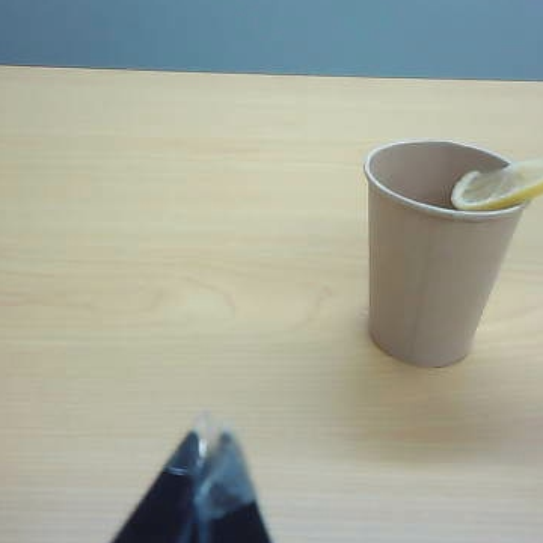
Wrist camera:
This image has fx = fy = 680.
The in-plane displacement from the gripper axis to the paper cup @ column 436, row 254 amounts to 79 mm right and 90 mm down.
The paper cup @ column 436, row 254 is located 217 mm from the end effector's fingertips.
